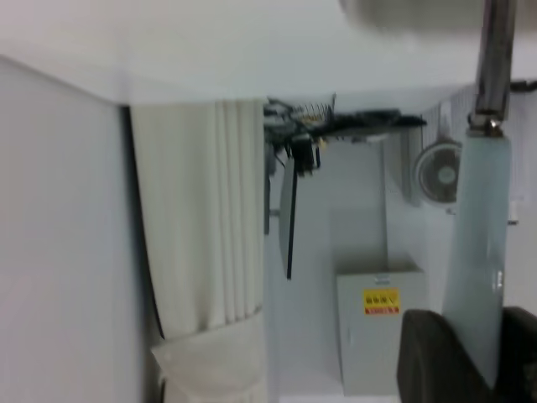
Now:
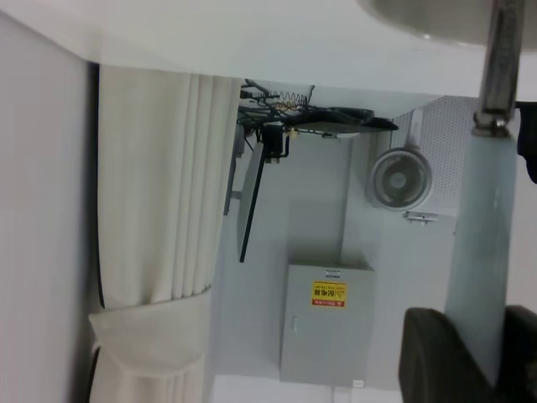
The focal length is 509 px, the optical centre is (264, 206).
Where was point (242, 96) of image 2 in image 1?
[267, 115]
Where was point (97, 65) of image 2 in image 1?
[128, 107]
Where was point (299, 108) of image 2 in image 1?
[325, 118]
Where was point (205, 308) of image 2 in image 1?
[261, 328]
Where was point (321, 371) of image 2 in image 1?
[386, 380]
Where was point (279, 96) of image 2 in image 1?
[303, 109]
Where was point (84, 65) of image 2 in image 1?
[116, 111]
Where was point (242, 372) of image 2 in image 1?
[305, 390]
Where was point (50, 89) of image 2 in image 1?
[88, 137]
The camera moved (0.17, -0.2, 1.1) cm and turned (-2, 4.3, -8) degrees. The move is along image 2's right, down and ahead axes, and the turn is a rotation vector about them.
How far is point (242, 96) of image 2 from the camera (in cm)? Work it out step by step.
Match in image 1: (267, 115)
Lens distortion: small
With the camera's turn undone = (267, 115) rotated by (2, -4.3, 8) degrees = (243, 95)
Parallax in x = 243 − 242 = 1 px, too small to triangulate
Depth ≈ 146.3 cm
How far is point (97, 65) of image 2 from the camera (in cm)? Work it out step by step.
Match in image 1: (128, 107)
Lens distortion: small
With the camera's turn undone = (128, 107) rotated by (2, -4.3, 8) degrees = (102, 65)
Parallax in x = 102 − 97 = 5 px, too small to triangulate
Depth ≈ 73.9 cm
